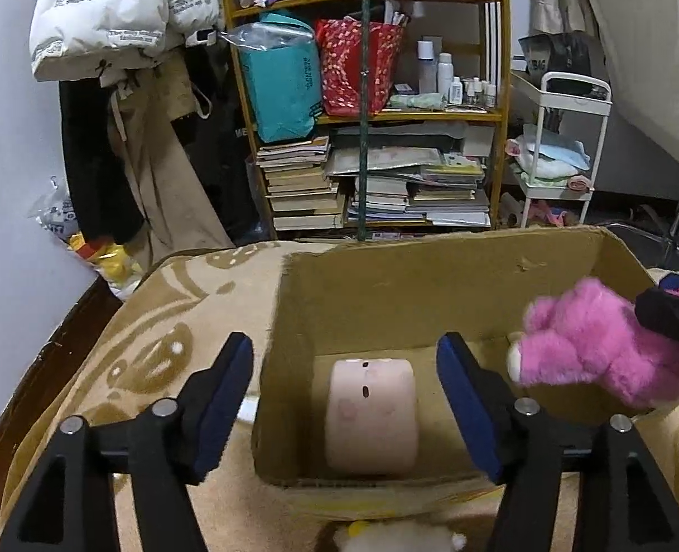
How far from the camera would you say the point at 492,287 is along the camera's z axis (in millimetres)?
236

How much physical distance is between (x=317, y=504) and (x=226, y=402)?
83 millimetres

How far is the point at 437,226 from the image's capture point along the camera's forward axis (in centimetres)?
99.9

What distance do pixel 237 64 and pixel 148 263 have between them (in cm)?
62.0

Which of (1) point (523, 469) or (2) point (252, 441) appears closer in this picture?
(1) point (523, 469)

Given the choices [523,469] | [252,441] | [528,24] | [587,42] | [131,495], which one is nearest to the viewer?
[523,469]

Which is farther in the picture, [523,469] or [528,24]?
[528,24]

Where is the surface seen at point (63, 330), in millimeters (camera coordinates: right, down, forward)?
(-894, 196, 841)

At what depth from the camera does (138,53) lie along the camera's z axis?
0.554 m

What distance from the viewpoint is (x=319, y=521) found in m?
0.180

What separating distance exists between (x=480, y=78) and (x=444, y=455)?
3.437 feet

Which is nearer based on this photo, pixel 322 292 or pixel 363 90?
pixel 322 292

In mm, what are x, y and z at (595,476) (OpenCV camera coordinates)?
(59, 49, 54)

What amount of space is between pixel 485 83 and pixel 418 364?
0.841 meters

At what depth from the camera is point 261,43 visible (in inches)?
25.07

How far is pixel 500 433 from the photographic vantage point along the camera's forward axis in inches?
2.71

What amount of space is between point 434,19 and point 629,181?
1.007 m

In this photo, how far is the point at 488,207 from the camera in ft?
3.075

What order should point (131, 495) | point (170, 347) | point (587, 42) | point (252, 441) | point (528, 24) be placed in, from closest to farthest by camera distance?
point (252, 441)
point (131, 495)
point (170, 347)
point (587, 42)
point (528, 24)

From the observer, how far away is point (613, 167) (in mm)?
981

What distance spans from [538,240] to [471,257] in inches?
2.11

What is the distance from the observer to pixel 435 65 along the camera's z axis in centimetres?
76.5

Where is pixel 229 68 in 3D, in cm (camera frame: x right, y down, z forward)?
(-33.6, -61.4, 86.0)
